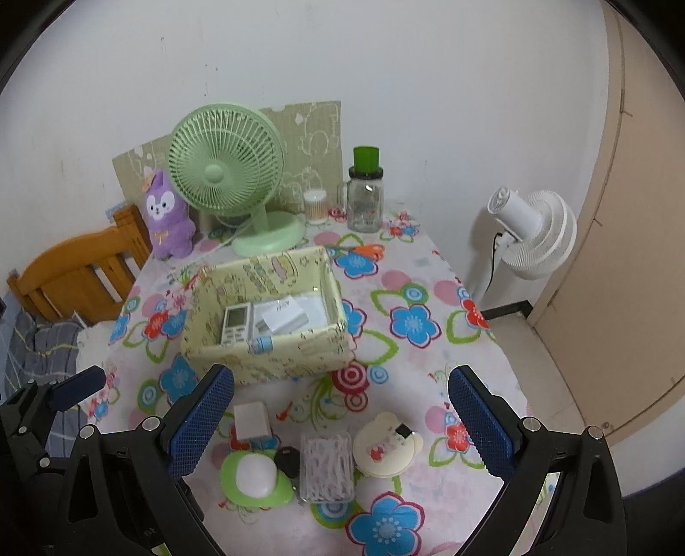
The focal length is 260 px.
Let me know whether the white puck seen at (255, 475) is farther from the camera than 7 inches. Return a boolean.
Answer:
true
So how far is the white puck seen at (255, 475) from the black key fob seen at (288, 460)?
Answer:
1.7 inches
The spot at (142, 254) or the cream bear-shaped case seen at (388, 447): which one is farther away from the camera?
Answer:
the spot at (142, 254)
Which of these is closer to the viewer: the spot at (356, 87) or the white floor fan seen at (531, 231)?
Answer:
the spot at (356, 87)
